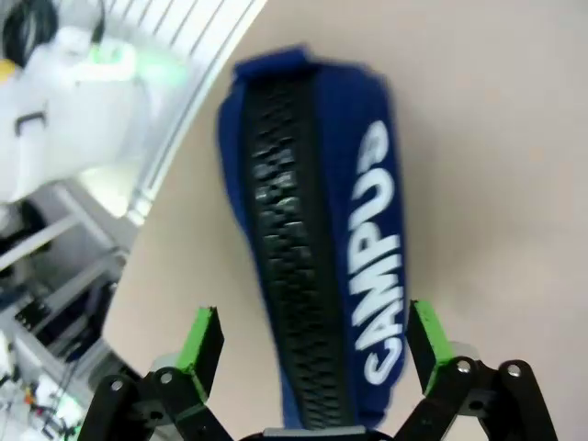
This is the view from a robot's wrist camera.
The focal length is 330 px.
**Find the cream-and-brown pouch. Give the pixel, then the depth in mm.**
No cream-and-brown pouch in view

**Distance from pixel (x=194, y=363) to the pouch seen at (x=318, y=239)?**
57 mm

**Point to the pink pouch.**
Not in view

